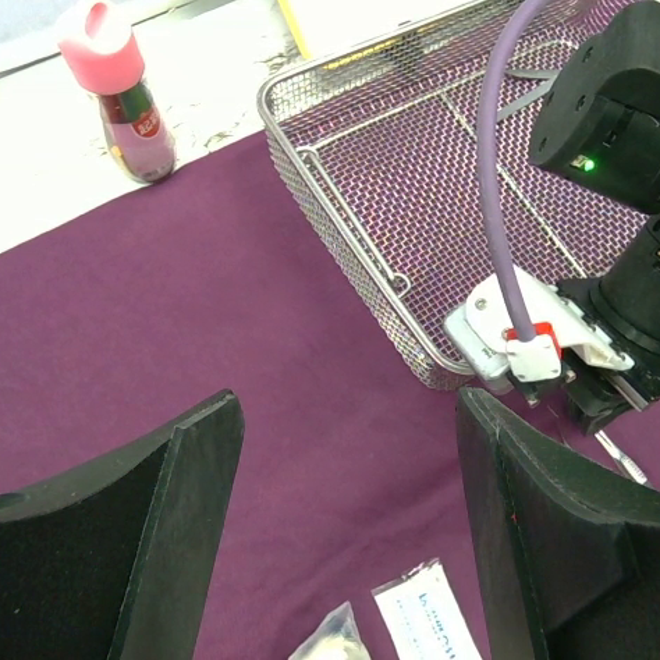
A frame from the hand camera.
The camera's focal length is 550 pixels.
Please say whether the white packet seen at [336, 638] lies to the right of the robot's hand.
No.
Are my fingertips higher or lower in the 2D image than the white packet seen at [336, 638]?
Higher.
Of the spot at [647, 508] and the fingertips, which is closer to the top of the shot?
The fingertips.
